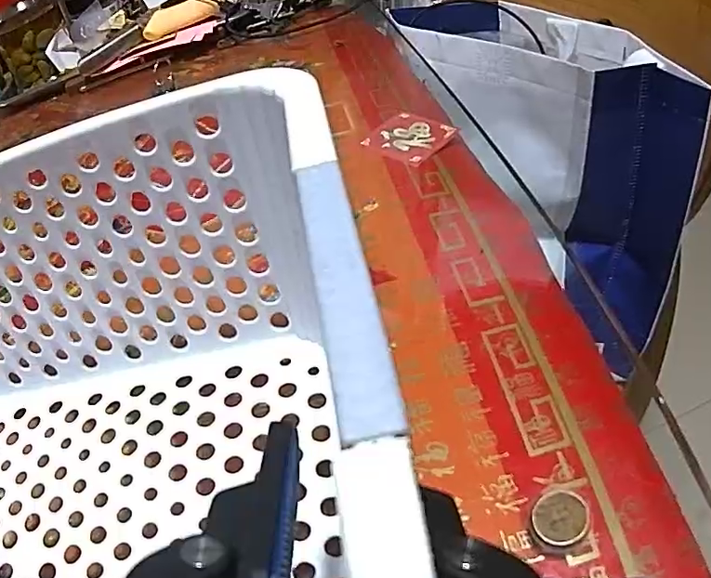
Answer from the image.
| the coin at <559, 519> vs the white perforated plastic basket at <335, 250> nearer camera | the white perforated plastic basket |
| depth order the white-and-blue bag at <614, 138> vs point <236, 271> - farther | the white-and-blue bag at <614, 138> |
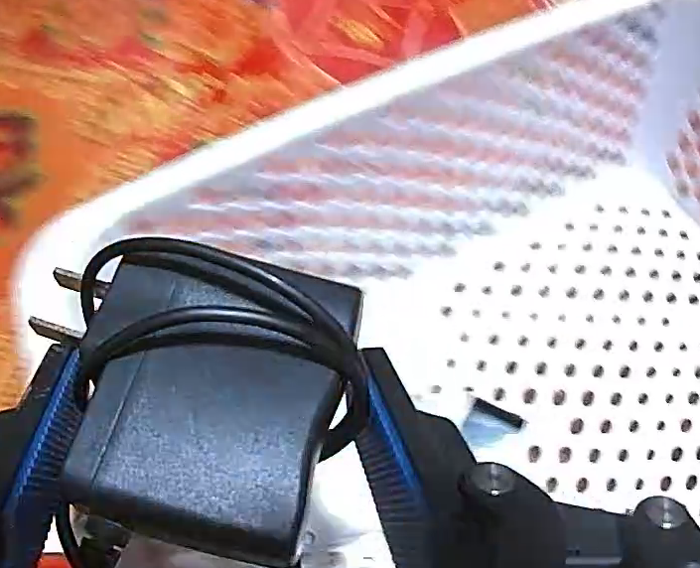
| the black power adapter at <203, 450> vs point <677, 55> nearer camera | the black power adapter at <203, 450> |
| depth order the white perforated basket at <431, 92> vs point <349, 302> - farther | the white perforated basket at <431, 92> |
